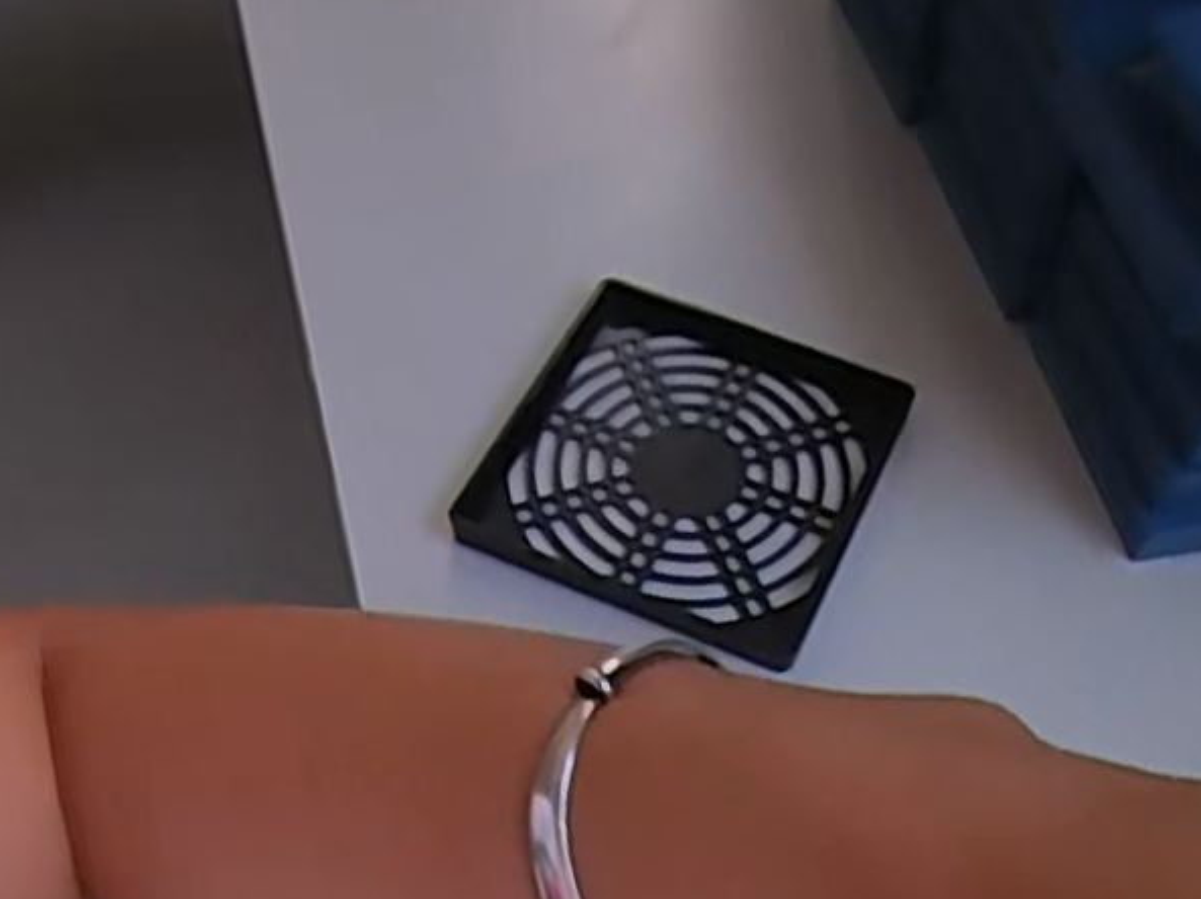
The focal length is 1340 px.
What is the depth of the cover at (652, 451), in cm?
36.6
